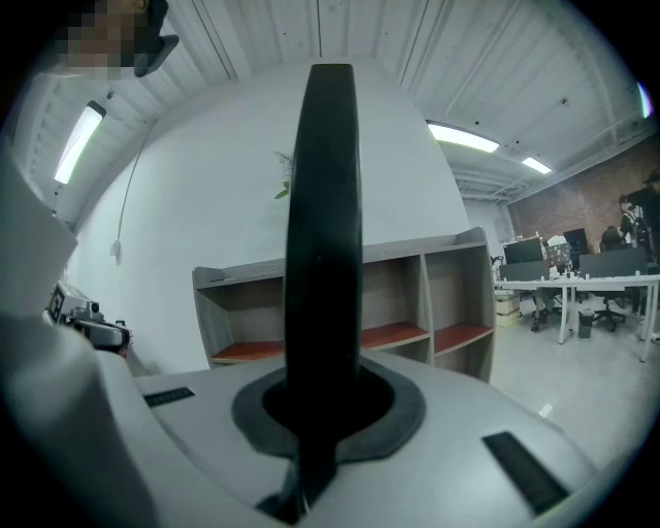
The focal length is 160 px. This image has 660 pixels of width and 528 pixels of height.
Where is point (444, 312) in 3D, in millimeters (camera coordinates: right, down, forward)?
(412, 178, 482)

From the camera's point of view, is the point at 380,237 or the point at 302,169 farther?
the point at 380,237

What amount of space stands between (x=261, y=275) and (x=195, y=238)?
0.435 m

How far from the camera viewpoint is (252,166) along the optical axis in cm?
54.3

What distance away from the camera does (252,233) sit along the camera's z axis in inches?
20.37

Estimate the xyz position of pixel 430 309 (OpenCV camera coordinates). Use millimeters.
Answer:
(253, 118, 352)

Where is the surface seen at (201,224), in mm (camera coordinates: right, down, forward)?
(-535, -164, 523)

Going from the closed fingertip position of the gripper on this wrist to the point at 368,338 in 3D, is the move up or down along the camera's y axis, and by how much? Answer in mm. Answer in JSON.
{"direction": "down", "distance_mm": 157}

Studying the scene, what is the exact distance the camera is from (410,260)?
16.55 inches

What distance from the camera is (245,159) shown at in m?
0.548

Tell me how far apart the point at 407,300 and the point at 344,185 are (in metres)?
0.491

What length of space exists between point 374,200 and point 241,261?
0.520 metres

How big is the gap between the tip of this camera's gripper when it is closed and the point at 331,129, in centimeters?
13.4

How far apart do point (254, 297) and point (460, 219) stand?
84.0cm

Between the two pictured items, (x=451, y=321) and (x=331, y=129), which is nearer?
(x=331, y=129)

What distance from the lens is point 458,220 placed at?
51.5 cm

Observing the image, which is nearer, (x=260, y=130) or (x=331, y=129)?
(x=331, y=129)

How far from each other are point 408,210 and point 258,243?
1.808 ft

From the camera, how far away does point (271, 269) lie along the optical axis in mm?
490

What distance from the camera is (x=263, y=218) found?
0.522 meters

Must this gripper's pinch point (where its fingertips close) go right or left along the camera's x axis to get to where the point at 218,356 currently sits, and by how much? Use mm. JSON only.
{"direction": "left", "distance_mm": 336}

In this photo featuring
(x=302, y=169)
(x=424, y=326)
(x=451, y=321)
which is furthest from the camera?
(x=451, y=321)

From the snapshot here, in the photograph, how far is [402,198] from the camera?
523 millimetres

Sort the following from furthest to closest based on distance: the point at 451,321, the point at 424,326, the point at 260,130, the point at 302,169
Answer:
the point at 260,130, the point at 451,321, the point at 424,326, the point at 302,169

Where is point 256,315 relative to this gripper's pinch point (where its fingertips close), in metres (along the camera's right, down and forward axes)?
(-0.249, 0.121, 0.381)

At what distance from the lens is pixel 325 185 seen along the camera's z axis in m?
0.069

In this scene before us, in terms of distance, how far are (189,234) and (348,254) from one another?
0.767 meters
